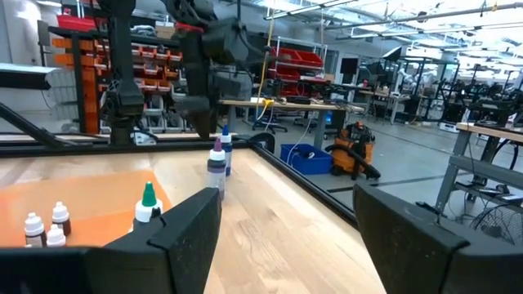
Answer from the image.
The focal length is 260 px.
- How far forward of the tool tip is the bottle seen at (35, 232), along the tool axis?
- I'd say 16.9 cm.
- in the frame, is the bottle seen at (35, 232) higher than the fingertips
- No.
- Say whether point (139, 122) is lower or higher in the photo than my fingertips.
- In the photo, point (139, 122) appears higher than the fingertips.
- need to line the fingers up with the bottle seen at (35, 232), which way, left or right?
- Going by the photo, left.
